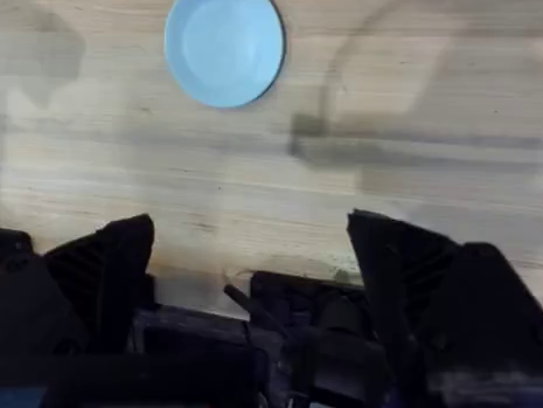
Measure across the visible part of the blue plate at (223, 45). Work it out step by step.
True span ≈ 11.7 cm
Opposite edges: (164, 47), (285, 47)
Span in pixels = 285 - 164 = 121 px
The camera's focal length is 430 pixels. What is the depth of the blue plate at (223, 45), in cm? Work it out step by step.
Distance from the camera = focal length × true span / span in pixels = 430 × 11.7 / 121 = 41.6 cm
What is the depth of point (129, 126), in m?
0.46
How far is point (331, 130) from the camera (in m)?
0.40
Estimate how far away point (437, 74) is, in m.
0.36
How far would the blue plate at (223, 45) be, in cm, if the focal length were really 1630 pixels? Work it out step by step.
Distance from the camera = focal length × true span / span in pixels = 1630 × 11.7 / 121 = 157.6 cm
